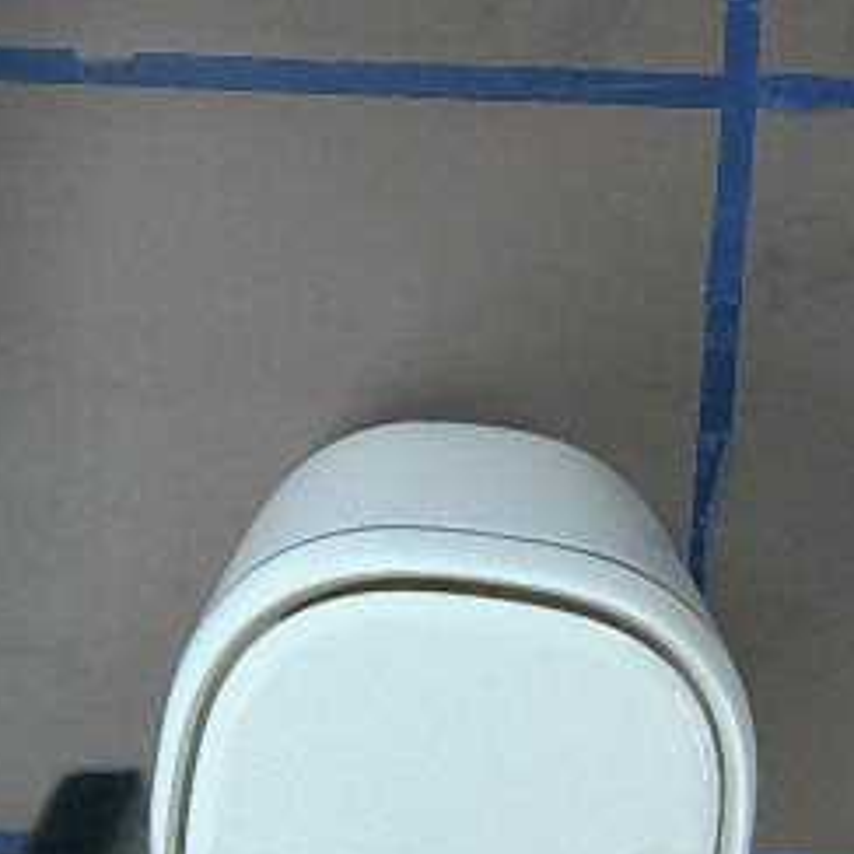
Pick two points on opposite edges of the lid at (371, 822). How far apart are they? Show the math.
True size ≈ 11.4 cm
Endpoints: (183, 822), (719, 822)
Size in pixels = 719 - 183 = 536 px
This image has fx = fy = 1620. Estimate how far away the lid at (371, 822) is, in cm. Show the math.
Distance = focal length · true size / size in pixels = 1620 · 11.4 / 536 = 34.5 cm
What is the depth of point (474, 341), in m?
0.470
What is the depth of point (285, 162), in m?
0.462
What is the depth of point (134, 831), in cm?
13.8
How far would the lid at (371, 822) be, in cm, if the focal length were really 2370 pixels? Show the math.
Distance = focal length · true size / size in pixels = 2370 · 11.4 / 536 = 50.4 cm
